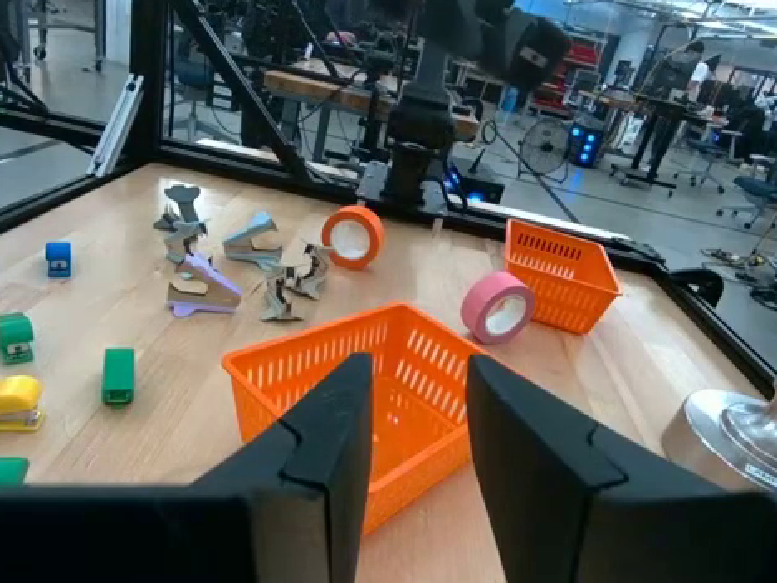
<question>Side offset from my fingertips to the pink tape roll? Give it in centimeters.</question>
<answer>right by 9</answer>
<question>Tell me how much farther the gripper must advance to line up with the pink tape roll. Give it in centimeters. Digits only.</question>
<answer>32</answer>
